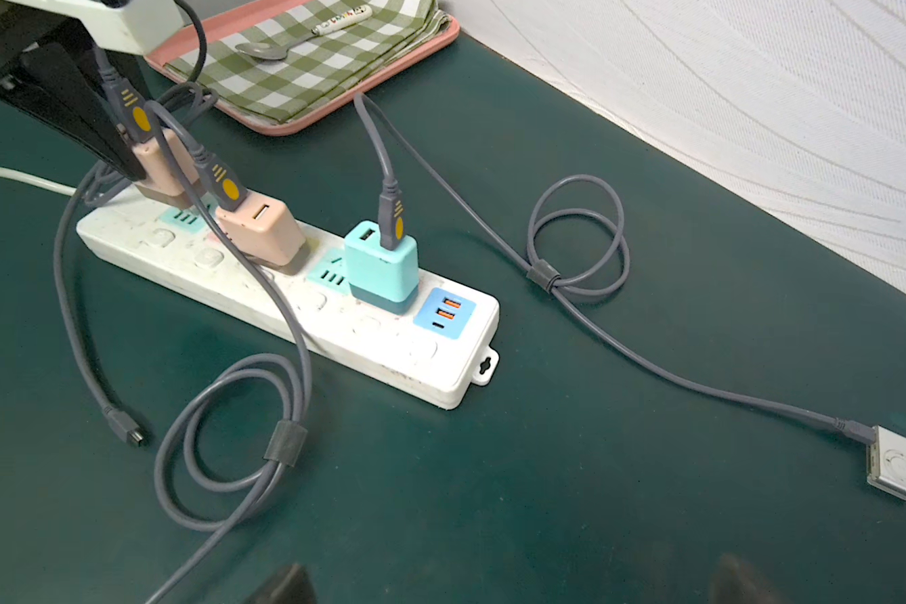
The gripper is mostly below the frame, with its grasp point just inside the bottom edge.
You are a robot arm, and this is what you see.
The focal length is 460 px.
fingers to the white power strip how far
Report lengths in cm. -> 22.1
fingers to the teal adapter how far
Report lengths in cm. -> 23.0
